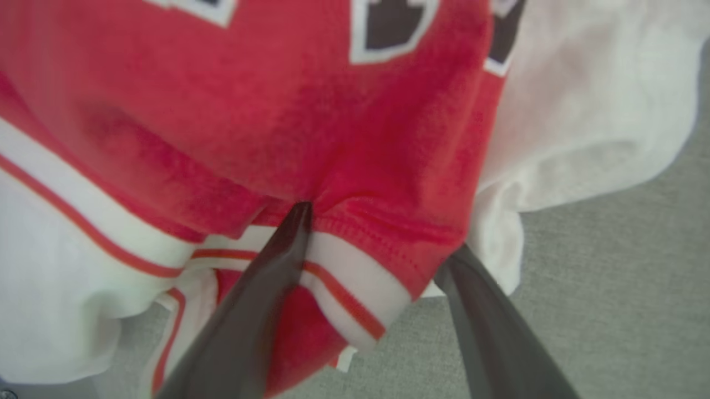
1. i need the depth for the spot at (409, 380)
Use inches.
4.1
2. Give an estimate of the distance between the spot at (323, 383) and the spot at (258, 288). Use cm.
6.7
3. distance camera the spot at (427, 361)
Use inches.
3.9
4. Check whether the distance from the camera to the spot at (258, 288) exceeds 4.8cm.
Yes
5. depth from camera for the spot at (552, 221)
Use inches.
3.3
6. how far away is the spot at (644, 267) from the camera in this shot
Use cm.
8.3
